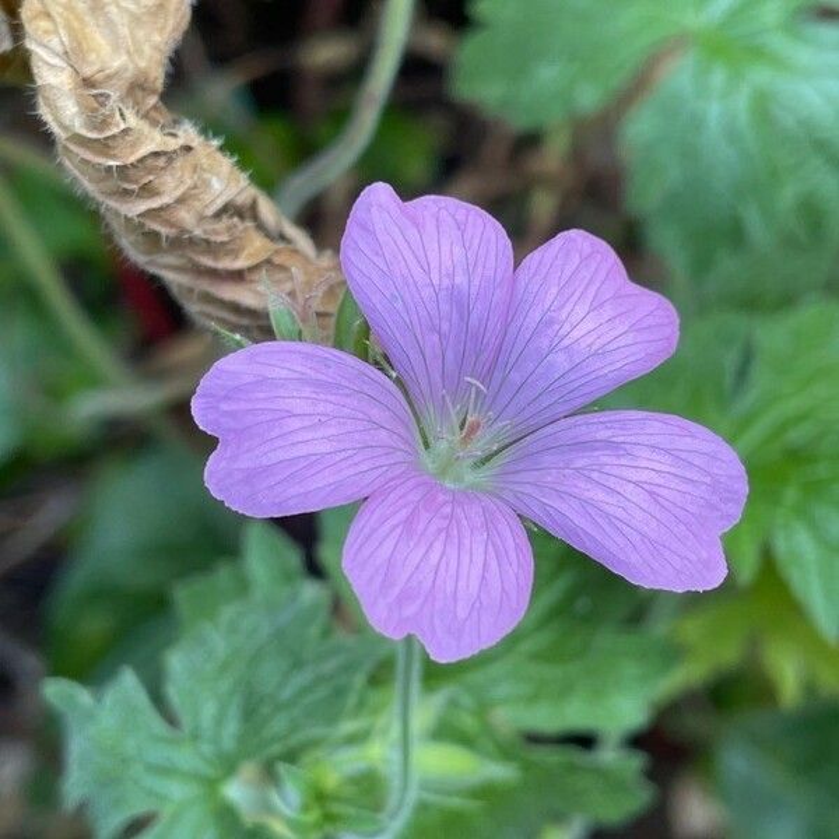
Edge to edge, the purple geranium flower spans 4 centimeters.
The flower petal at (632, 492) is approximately 1 centimeter in width.
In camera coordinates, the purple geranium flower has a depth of 14 centimeters.
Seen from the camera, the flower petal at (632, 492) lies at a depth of 13 centimeters.
